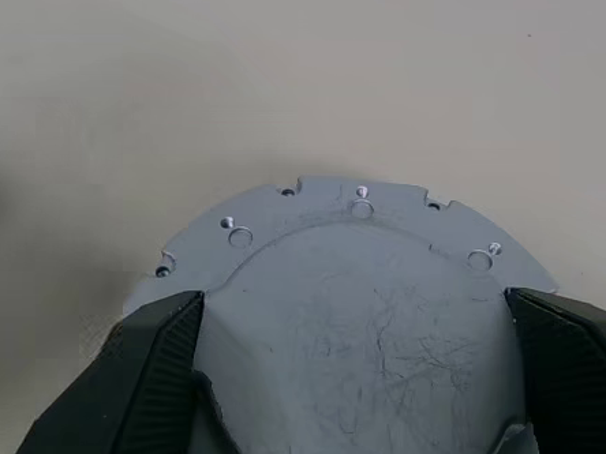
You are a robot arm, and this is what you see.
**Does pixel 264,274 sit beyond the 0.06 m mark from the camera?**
yes

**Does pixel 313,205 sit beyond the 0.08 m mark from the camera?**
yes

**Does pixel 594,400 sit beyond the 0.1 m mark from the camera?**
no

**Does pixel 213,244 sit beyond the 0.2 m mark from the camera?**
no

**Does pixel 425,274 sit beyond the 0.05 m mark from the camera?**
yes

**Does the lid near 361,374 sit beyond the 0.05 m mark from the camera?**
yes

